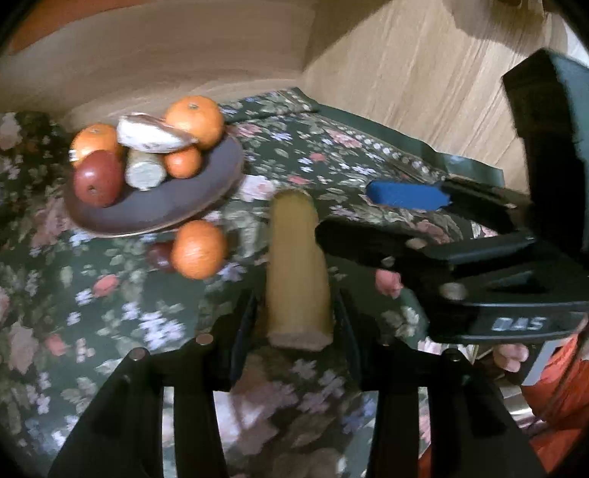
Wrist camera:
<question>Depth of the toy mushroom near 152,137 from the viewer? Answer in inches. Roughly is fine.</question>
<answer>roughly 6 inches</answer>
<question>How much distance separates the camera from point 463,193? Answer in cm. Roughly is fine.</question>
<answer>roughly 12 centimetres</answer>
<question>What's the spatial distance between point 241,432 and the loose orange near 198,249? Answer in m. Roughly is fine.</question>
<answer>roughly 0.10 metres</answer>
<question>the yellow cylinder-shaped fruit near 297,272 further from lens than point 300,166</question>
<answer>no</answer>
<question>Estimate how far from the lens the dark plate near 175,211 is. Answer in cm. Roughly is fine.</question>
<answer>roughly 17 centimetres</answer>
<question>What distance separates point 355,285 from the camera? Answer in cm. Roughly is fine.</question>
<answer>roughly 16 centimetres</answer>
